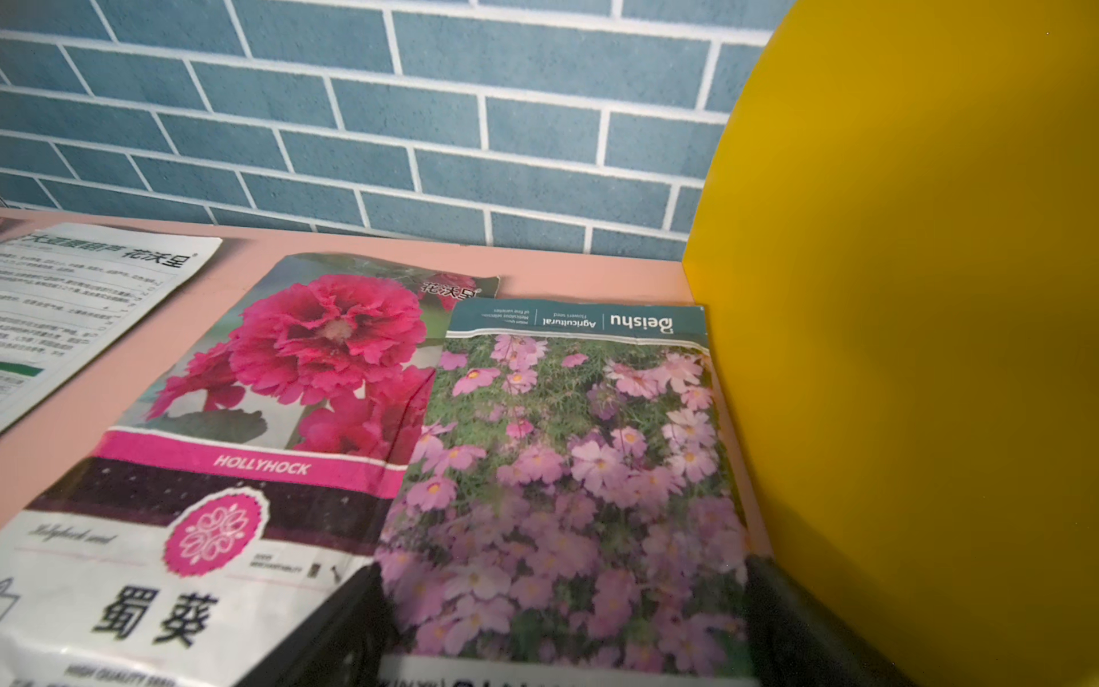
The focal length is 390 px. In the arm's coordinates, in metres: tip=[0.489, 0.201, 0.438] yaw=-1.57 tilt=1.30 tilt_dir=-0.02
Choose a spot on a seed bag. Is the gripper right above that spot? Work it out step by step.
Seed bag: pixel (570, 464)
Spot straight below the gripper: (556, 581)
Error right in the image ≈ 0.004 m
Error up in the image ≈ 0.031 m
Image right, in the arm's axes = (cos(yaw), sin(yaw)) = (cos(-1.57), sin(-1.57)) = (0.001, -1.000)
Image up, in the arm's axes = (-sin(yaw), cos(yaw)) = (1.000, 0.001)
Move = error right × image right + error up × image up = 0.004 × (0.001, -1.000) + 0.031 × (1.000, 0.001) = (0.031, -0.004) m
Target = tip + move = (0.489, 0.201) + (0.031, -0.004) = (0.520, 0.197) m
Distance to move = √(0.031² + (-0.004)²) = 0.031 m
Lined up (within 0.02 m)? 0.031 ≥ 0.02, so no
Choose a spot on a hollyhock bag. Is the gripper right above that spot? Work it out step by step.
Hollyhock bag: pixel (286, 380)
Spot straight below the gripper: (556, 581)
Error right in the image ≈ -0.103 m
Error up in the image ≈ 0.066 m
Image right, in the arm's axes = (cos(yaw), sin(yaw)) = (cos(-1.57), sin(-1.57)) = (0.001, -1.000)
Image up, in the arm's axes = (-sin(yaw), cos(yaw)) = (1.000, 0.001)
Move = error right × image right + error up × image up = -0.103 × (0.001, -1.000) + 0.066 × (1.000, 0.001) = (0.066, 0.103) m
Target = tip + move = (0.489, 0.201) + (0.066, 0.103) = (0.555, 0.304) m
Distance to move = √(0.066² + 0.103²) = 0.122 m
Lined up (within 0.02 m)? 0.122 ≥ 0.02, so no
